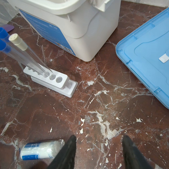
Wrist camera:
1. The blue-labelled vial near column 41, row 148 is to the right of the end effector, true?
No
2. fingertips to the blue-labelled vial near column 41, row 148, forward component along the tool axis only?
Approx. 6.6 cm
